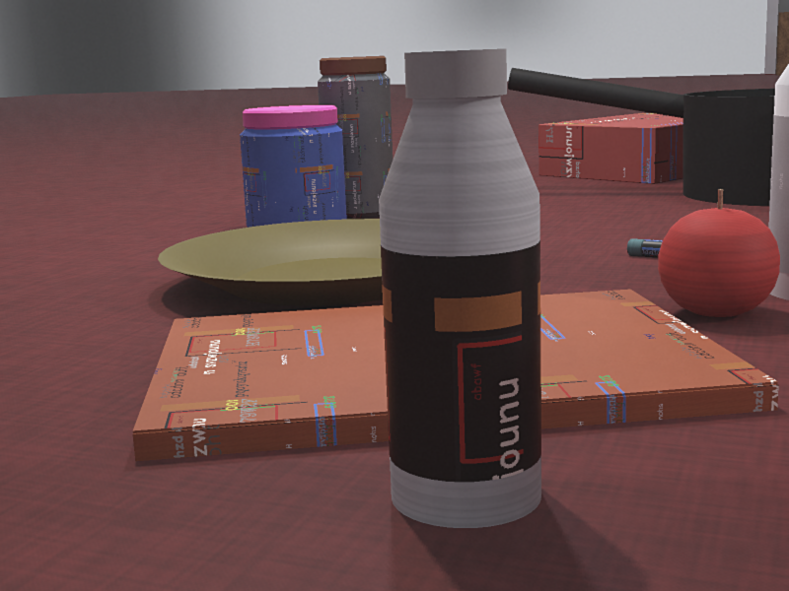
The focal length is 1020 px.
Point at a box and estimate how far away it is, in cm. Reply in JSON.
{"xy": [613, 149], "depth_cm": 110.0}
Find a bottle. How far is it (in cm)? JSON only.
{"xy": [462, 299], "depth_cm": 29.3}
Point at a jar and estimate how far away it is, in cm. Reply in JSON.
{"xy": [292, 164], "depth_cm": 81.6}
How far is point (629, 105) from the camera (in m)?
0.98
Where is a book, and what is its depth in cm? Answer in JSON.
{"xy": [343, 380], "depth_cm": 41.8}
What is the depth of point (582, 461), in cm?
35.6
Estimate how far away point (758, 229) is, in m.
0.52
